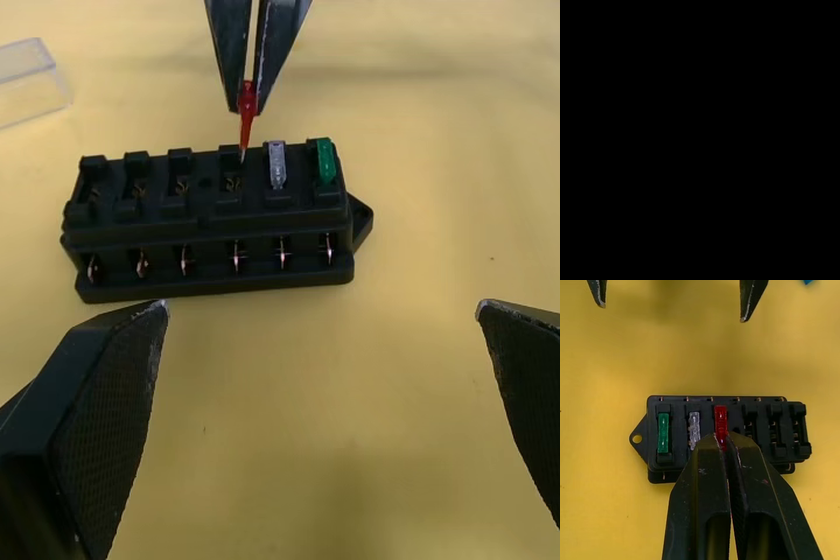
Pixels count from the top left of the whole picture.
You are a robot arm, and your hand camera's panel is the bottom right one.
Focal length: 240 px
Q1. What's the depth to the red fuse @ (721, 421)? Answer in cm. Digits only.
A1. 10.5

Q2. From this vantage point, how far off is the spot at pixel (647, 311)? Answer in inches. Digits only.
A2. 5.8

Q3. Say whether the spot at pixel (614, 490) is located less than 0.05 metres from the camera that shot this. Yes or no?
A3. No.

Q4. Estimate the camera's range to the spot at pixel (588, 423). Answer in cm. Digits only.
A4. 12.6

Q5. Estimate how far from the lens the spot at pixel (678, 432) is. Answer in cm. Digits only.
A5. 12.1

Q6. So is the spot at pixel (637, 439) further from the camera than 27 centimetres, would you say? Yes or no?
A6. No.

